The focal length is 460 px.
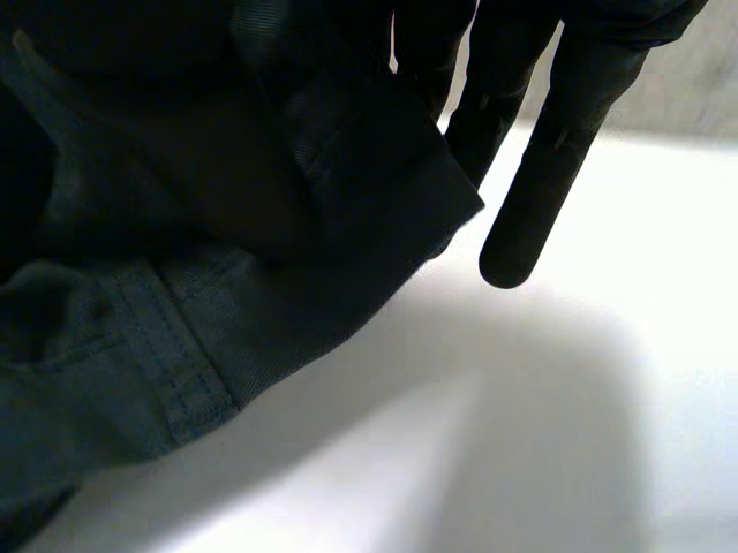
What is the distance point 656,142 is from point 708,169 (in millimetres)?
90

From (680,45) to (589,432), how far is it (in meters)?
0.46

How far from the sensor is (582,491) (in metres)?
0.18

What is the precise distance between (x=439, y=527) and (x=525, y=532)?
1.25 inches

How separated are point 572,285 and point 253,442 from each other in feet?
0.64

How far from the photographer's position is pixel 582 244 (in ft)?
0.94

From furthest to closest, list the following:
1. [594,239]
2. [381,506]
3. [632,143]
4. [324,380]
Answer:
[632,143] > [594,239] > [324,380] > [381,506]

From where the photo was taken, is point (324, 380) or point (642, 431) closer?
point (642, 431)

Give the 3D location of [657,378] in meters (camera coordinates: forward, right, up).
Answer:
(0.213, 0.139, -0.050)

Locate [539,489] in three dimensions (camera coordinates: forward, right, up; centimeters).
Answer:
(18.1, 7.0, -8.7)

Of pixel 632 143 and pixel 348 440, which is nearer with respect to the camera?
pixel 348 440

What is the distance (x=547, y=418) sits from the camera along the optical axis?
0.20m

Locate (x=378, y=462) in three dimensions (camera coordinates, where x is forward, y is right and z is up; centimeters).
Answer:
(19.9, 0.6, -8.4)

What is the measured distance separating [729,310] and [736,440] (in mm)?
84

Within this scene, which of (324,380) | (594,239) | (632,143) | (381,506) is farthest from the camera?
(632,143)

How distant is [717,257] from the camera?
269 millimetres

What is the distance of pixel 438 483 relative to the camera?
7.44 inches

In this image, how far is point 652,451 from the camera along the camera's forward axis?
0.613 feet

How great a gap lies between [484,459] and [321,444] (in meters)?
0.07

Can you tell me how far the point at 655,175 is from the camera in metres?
0.41

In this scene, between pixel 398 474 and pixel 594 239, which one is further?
pixel 594 239

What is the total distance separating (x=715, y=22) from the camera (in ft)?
1.45

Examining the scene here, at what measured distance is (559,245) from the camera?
29.0 centimetres
